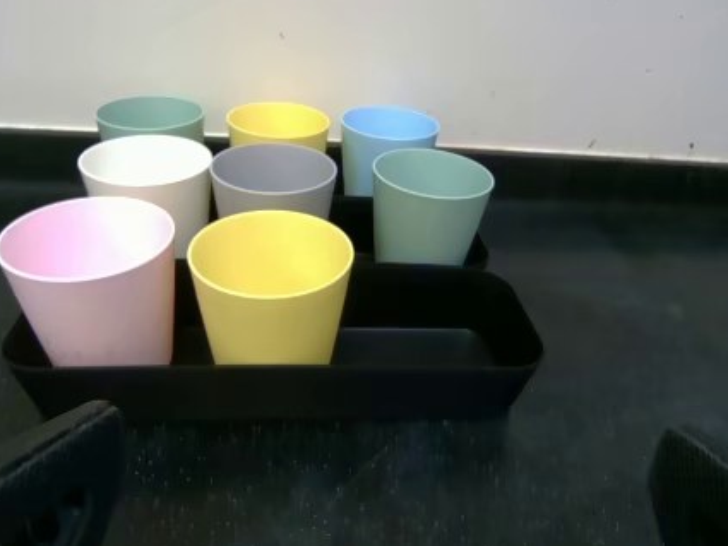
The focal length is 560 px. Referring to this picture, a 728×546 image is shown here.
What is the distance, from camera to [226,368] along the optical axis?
259mm

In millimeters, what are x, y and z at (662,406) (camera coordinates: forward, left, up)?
(328, -176, -79)

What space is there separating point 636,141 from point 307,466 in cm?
46.1

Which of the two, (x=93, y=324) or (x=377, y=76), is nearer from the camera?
(x=93, y=324)

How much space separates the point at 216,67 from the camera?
0.476 metres

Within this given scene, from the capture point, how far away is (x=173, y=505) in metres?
0.244

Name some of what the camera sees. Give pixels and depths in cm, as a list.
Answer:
- pink cup (89, 283): 23.1 cm

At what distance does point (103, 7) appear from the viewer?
44.2 cm

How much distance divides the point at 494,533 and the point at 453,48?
1.287 ft

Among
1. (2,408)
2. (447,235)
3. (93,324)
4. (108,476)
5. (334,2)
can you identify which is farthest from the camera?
(334,2)

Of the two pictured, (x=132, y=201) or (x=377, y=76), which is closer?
(x=132, y=201)

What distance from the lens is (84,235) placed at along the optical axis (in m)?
0.287

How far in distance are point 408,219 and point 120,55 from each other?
11.61 inches

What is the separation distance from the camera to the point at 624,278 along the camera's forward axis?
0.460m

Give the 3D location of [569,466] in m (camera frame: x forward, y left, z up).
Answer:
(0.283, -0.105, -0.099)

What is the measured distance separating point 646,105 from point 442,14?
0.707 feet

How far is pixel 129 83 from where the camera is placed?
475 mm

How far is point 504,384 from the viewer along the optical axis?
287 mm
